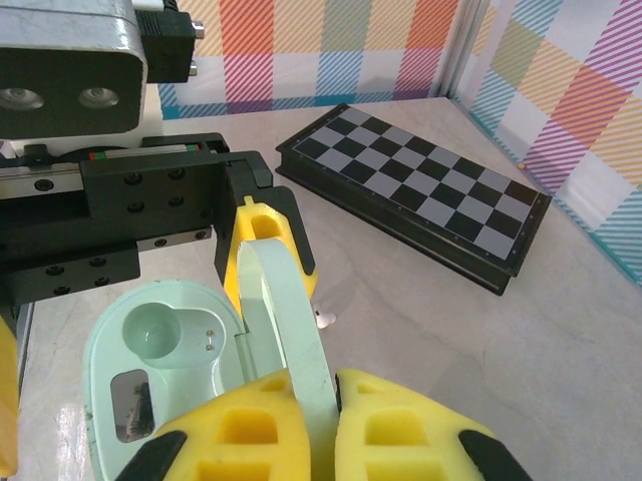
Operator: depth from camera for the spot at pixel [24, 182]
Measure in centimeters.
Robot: 13.1 cm
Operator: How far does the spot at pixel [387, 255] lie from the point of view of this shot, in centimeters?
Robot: 50.6 cm
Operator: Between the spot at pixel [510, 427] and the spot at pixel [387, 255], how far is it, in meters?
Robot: 0.228 m
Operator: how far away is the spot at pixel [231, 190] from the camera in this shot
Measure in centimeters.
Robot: 14.6 cm
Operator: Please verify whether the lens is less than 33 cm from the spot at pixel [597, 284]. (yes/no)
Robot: no
